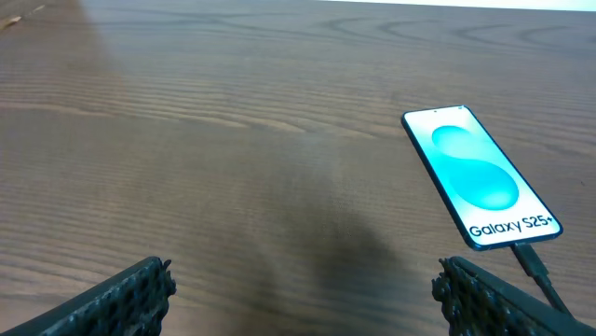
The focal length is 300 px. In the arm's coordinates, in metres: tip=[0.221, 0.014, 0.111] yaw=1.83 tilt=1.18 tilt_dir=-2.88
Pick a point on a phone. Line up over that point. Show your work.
Phone: at (501, 215)
Where the gripper would land: below the picture
Offset right in the picture ≈ 0.160 m
Offset up in the picture ≈ 0.094 m
Picture right, in the arm's axes = (cos(yaw), sin(yaw)) = (cos(1.83), sin(1.83)) = (-0.256, 0.967)
Picture up, in the arm's axes = (-sin(yaw), cos(yaw)) = (-0.967, -0.256)
Move = offset right · picture right + offset up · picture up = 0.160 · (-0.256, 0.967) + 0.094 · (-0.967, -0.256) = (-0.132, 0.131) m
Target = tip + move = (0.221, 0.014) + (-0.132, 0.131) = (0.089, 0.145) m
Length of the move = √((-0.132)² + 0.131²) = 0.186 m
Lined up before the move (within 0.02 m)? 0.186 ≥ 0.02, so no
